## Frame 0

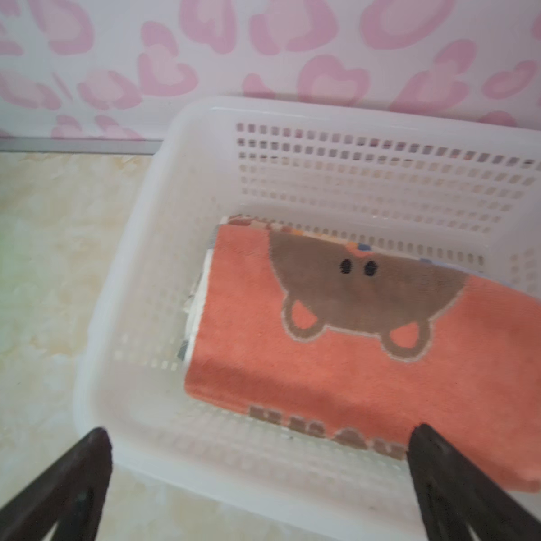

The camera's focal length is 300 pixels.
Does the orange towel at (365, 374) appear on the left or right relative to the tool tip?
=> right
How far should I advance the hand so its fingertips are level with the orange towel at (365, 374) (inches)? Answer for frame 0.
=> 4.3 inches
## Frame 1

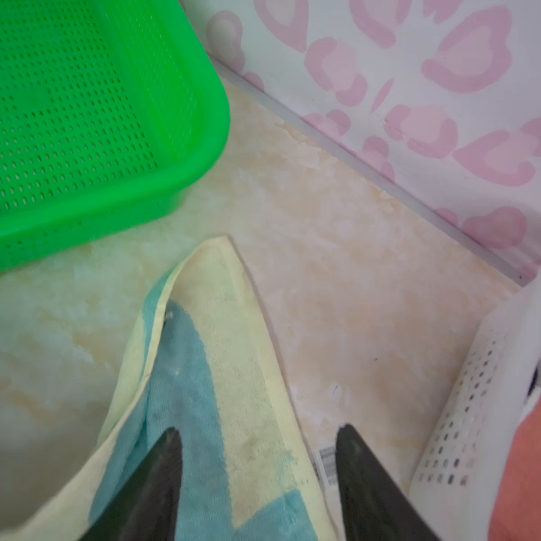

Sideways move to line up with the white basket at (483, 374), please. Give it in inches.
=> right by 7.0 inches
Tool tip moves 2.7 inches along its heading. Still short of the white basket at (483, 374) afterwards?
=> yes
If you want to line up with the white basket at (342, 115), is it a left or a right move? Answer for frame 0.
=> right
